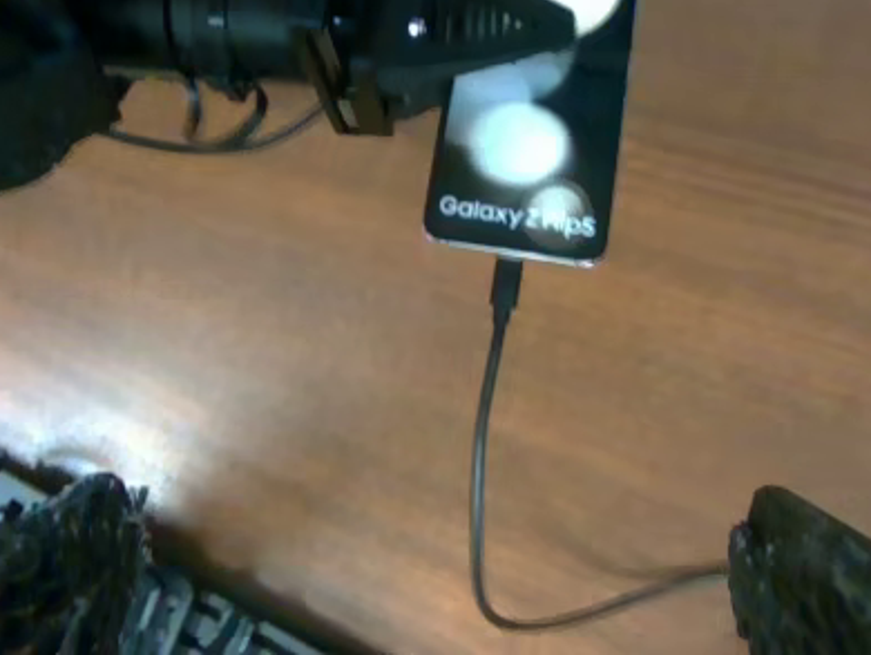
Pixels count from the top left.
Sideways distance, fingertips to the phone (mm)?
32 mm to the right
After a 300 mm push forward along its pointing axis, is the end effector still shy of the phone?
no
